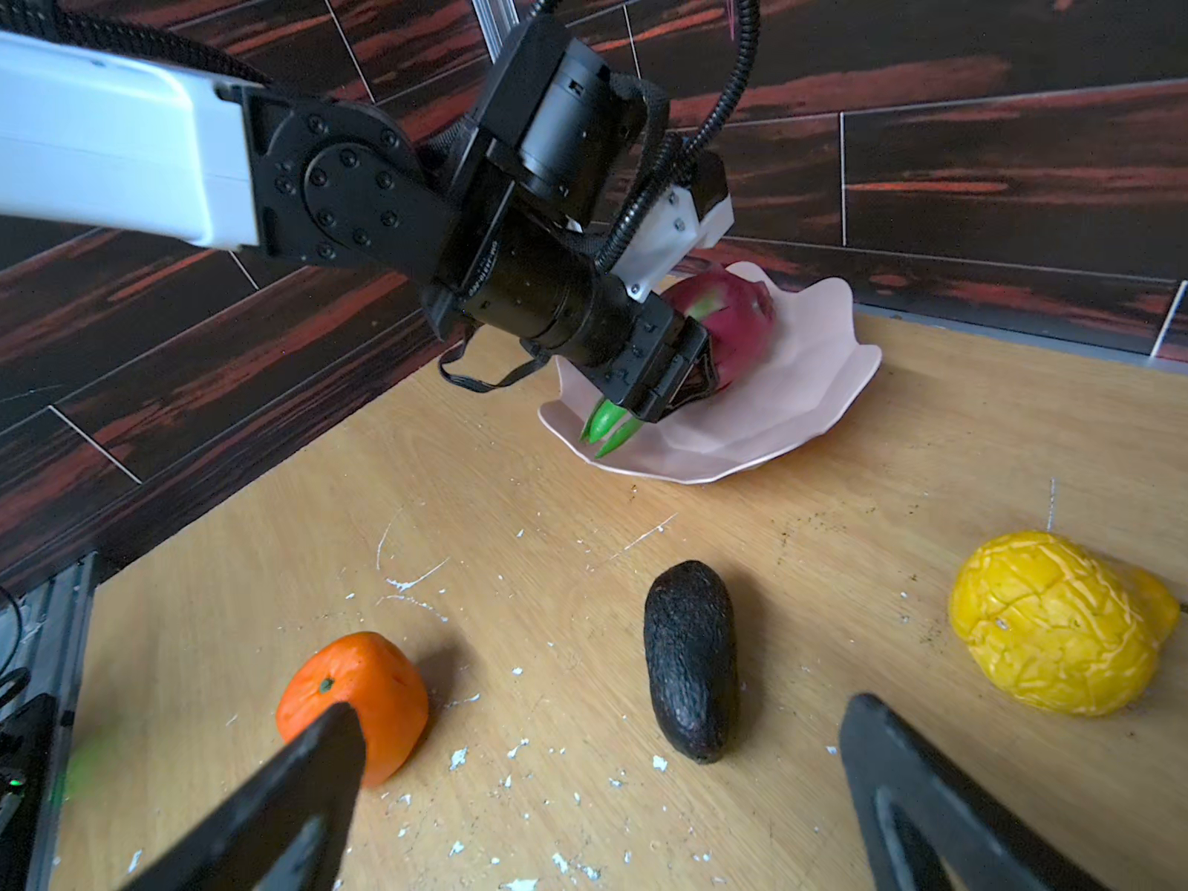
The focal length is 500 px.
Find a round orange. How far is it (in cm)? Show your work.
Location: (361, 673)
Edge pixels: (299, 669), (419, 736)
Apparent span = sqrt((419 - 299)^2 + (736 - 669)^2) = 137 px
Physical span ≈ 7.6 cm
Depth = focal length * physical span / apparent span = 500 * 7.6 / 137 = 27.7 cm
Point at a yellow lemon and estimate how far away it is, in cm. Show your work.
Location: (1065, 620)
Edge pixels: (1025, 702), (1086, 550)
Apparent span = sqrt((1086 - 1025)^2 + (702 - 550)^2) = 164 px
Physical span ≈ 6.5 cm
Depth = focal length * physical span / apparent span = 500 * 6.5 / 164 = 19.8 cm
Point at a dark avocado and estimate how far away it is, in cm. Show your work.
Location: (688, 629)
Edge pixels: (647, 665), (736, 659)
Apparent span = sqrt((736 - 647)^2 + (665 - 659)^2) = 89 px
Physical span ≈ 4.3 cm
Depth = focal length * physical span / apparent span = 500 * 4.3 / 89 = 24.2 cm
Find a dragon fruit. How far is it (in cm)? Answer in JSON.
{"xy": [733, 304], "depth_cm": 36.5}
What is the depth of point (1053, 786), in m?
0.202
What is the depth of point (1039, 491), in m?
0.293
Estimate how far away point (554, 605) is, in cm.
33.8
